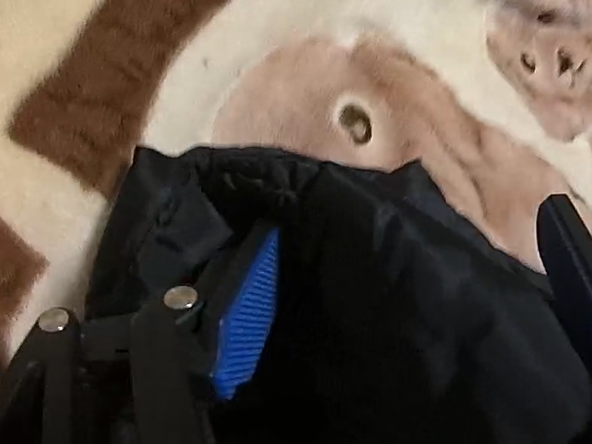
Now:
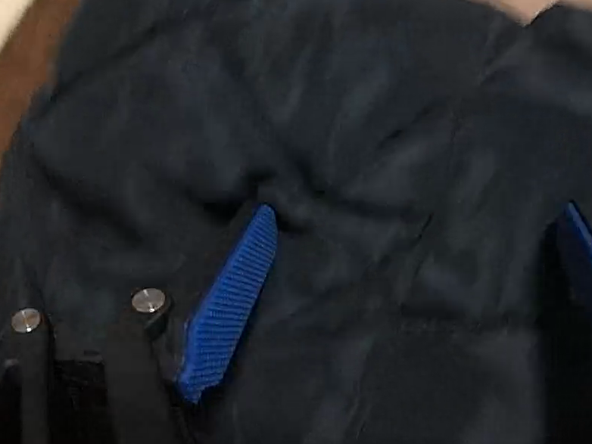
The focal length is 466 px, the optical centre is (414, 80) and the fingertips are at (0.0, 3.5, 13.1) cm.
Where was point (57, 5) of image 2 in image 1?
out of view
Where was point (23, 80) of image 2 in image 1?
[125, 40]
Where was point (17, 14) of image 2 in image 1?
out of view
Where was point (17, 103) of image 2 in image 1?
[113, 60]
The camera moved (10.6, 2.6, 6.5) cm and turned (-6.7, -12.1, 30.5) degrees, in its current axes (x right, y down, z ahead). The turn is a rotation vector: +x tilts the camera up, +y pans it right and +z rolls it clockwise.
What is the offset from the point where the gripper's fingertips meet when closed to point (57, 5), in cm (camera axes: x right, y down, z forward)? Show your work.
Same point in image 1: out of view, so can't triangulate
Estimated depth ≈ 21.8 cm
Right of the camera ≈ -21.6 cm
Down from the camera ≈ -4.5 cm
From the fingertips = (right, down, depth) − fingertips = (-21.6, -4.5, 21.8) − (0.0, 3.5, 13.1) = (-21.6, -8.0, 8.7) cm
If I closed now, would that point be between the fingertips? no
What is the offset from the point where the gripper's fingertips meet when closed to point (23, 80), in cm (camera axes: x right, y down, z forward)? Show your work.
Same point in image 1: (125, 40)
Lens distortion: too large to triangulate
Estimated depth ≈ 18.9 cm
Right of the camera ≈ -21.5 cm
Down from the camera ≈ 0.0 cm
From the fingertips = (right, down, depth) − fingertips = (-21.5, 0.0, 18.9) − (0.0, 3.5, 13.1) = (-21.5, -3.5, 5.8) cm
If I closed now, would that point be between the fingertips? no
